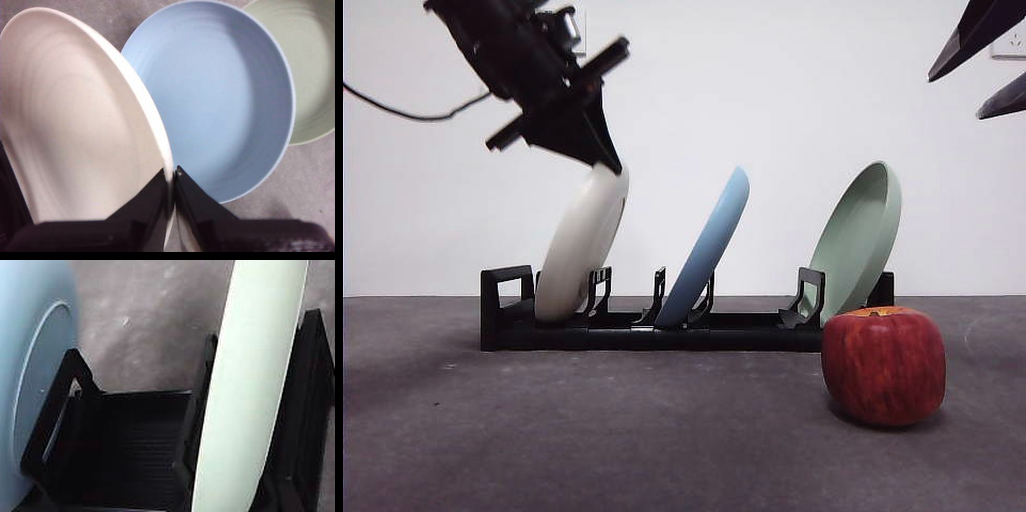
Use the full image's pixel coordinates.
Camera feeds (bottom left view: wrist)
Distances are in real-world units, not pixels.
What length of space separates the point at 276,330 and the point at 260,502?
134 millimetres

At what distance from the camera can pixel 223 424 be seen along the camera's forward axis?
23.0 cm

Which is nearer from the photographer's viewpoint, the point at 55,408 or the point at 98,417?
the point at 55,408

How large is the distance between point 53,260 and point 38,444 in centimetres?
12.0

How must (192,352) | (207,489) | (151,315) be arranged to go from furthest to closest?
(151,315)
(192,352)
(207,489)

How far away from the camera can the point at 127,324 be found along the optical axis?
0.55 metres

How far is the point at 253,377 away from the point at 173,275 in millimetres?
353

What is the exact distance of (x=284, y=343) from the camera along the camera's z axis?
0.24m

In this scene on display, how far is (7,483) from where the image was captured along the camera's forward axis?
1.153ft

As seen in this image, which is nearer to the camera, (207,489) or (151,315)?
(207,489)

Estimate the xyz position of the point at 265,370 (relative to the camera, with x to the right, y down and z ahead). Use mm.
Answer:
(39, -6, 236)

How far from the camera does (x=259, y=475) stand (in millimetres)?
262

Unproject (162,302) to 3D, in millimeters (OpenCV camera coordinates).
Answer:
(-5, -77, 548)

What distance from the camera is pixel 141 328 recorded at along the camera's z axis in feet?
1.76

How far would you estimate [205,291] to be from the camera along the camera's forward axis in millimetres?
534

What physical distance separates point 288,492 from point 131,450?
0.17m

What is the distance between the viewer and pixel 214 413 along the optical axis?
0.23 m
